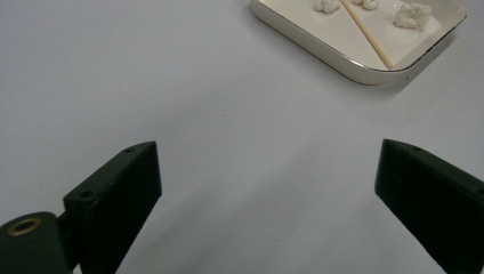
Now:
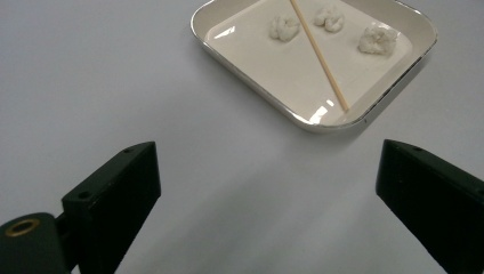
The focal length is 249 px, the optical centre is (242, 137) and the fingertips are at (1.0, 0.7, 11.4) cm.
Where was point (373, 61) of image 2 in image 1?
[408, 33]
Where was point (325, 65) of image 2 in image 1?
[367, 32]
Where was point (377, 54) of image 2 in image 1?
[411, 28]
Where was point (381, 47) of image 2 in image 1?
[416, 21]
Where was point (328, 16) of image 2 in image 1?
out of view
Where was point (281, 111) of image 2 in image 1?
[332, 64]
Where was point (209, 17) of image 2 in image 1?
out of view
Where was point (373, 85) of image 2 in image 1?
[410, 51]
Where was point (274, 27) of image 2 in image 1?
[319, 0]
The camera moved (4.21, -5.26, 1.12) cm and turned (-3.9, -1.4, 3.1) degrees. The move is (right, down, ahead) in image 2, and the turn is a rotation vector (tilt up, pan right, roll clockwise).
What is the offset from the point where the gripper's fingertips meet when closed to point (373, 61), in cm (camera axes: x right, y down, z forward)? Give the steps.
Same point in image 1: (408, 33)
Lens distortion: small
Without the rotation = (408, 33) rotated by (3.9, 1.4, -3.1) degrees = (416, 1)
Disparity in y = 1 - 61 = -60 px
Pixels from centre = 1 - 137 = -136 px
Depth = (focal length · move down - pixels from centre · move ahead) / disparity = (249 · (-5.26) - (-136) · 1.12) / (-60) = (-1309.74 - (-152.32)) / (-60) = -1157.42 / (-60) = 19.3 cm
Right of the camera ≈ 10.3 cm
Down from the camera ≈ -6.0 cm
From the fingertips = (right, down, depth) - fingertips = (10.3, -6.0, 19.3) - (1.0, 0.7, 11.4) = (9.3, -6.7, 7.9) cm
Between the fingers? no
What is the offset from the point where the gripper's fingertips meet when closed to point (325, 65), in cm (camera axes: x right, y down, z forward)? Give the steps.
Same point in image 1: (367, 32)
Lens distortion: small
Without the rotation = (367, 32) rotated by (3.9, 1.4, -3.1) degrees = (372, 3)
Disparity in y = 3 - 65 = -62 px
Pixels from centre = 3 - 137 = -134 px
Depth = (focal length · move down - pixels from centre · move ahead) / disparity = (249 · (-5.26) - (-134) · 1.12) / (-62) = (-1309.74 - (-150.08)) / (-62) = -1159.66 / (-62) = 18.7 cm
Right of the camera = (x - centre x) · depth / focal length = (325 - 242) · 18.7 / 249 = 6.2 cm
Down from the camera = (y - centre y) · depth / focal length = (65 - 137) · 18.7 / 249 = -5.4 cm
From the fingertips = (right, down, depth) - fingertips = (6.2, -5.4, 18.7) - (1.0, 0.7, 11.4) = (5.2, -6.1, 7.3) cm
Between the fingers? no
